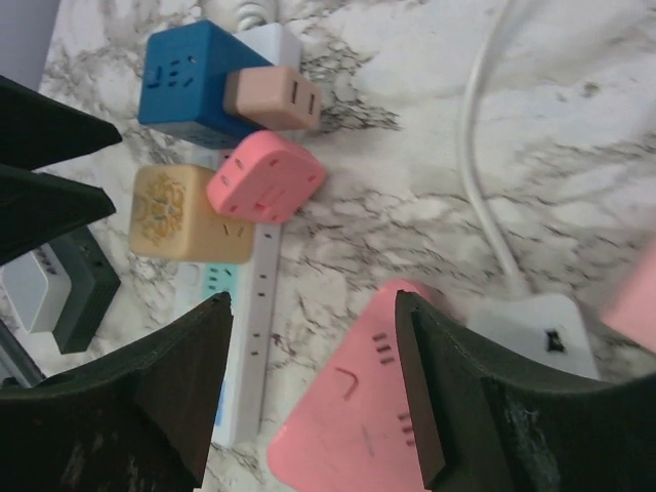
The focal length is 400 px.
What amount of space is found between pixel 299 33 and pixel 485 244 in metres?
0.21

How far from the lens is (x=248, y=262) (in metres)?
0.28

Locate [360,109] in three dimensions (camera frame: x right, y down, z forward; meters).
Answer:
(0.020, -0.095, 0.273)

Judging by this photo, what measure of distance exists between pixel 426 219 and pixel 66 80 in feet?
1.70

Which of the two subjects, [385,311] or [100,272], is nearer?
[385,311]

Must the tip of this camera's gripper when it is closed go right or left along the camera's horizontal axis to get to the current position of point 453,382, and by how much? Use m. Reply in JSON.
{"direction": "right", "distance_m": 0.031}

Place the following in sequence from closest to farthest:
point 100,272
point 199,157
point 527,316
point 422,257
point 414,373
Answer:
point 414,373 → point 527,316 → point 422,257 → point 199,157 → point 100,272

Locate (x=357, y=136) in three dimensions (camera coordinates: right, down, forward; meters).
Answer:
(0.018, -0.076, 0.272)

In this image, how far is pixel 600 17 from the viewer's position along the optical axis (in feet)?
0.66

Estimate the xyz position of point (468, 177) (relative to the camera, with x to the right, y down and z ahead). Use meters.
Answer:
(0.077, -0.040, 0.224)

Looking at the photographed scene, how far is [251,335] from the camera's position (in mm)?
281

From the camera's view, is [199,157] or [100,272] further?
[100,272]

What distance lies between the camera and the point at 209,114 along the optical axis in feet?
0.75

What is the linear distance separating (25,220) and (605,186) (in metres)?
0.28

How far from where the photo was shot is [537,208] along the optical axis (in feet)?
0.69

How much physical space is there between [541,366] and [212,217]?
0.654ft

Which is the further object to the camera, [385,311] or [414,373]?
[385,311]

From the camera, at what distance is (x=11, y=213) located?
18.0cm

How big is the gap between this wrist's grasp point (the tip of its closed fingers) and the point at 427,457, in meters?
0.06

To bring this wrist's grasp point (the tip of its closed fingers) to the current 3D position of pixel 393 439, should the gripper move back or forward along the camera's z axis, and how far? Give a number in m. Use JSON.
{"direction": "forward", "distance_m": 0.056}

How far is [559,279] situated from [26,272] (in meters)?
0.49

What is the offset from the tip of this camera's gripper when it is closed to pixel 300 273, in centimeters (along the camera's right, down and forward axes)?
(-1.6, -0.2, 14.0)

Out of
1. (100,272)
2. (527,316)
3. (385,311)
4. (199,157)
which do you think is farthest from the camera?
(100,272)

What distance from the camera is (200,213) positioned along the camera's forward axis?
0.754 feet

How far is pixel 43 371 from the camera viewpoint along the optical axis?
0.48 metres

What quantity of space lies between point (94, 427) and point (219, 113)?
0.20 metres

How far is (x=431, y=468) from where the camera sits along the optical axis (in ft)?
0.34
